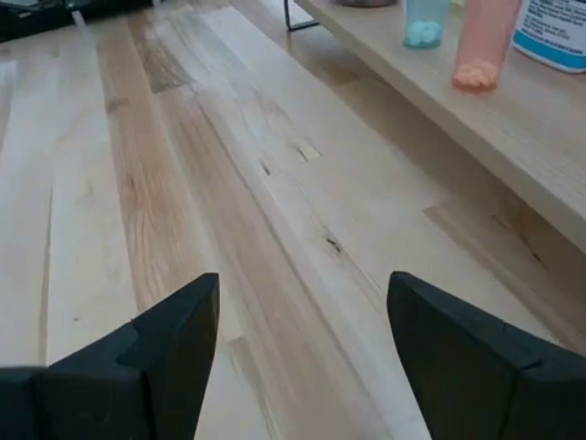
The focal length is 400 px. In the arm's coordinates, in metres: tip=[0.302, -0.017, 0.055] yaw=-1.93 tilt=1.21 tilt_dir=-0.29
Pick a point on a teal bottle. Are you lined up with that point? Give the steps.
Teal bottle: pixel (425, 22)
Spot straight below the gripper: (326, 395)
Gap right in the picture ≈ 0.085 m
Gap up in the picture ≈ 0.186 m
Picture right, in the arm's axes = (cos(yaw), sin(yaw)) = (cos(-1.93), sin(-1.93)) = (-0.352, -0.936)
Picture up, in the arm's axes = (-sin(yaw), cos(yaw)) = (0.936, -0.352)
Move = gap right * picture right + gap up * picture up = 0.085 * (-0.352, -0.936) + 0.186 * (0.936, -0.352) = (0.144, -0.145) m
Target = tip + move = (0.302, -0.017) + (0.144, -0.145) = (0.446, -0.162) m
Length of the move = sqrt(0.144^2 + (-0.145)^2) = 0.204 m
Lined up (within 0.02 m)? 0.204 >= 0.02, so no
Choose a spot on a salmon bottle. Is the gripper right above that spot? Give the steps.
Salmon bottle: pixel (480, 49)
Spot straight below the gripper: (326, 395)
Gap right in the picture ≈ 0.096 m
Gap up in the picture ≈ 0.132 m
Picture right, in the arm's axes = (cos(yaw), sin(yaw)) = (cos(-1.93), sin(-1.93)) = (-0.352, -0.936)
Picture up, in the arm's axes = (-sin(yaw), cos(yaw)) = (0.936, -0.352)
Move = gap right * picture right + gap up * picture up = 0.096 * (-0.352, -0.936) + 0.132 * (0.936, -0.352) = (0.090, -0.136) m
Target = tip + move = (0.302, -0.017) + (0.090, -0.136) = (0.392, -0.153) m
Length of the move = sqrt(0.090^2 + (-0.136)^2) = 0.163 m
Lined up (within 0.02 m)? 0.163 >= 0.02, so no
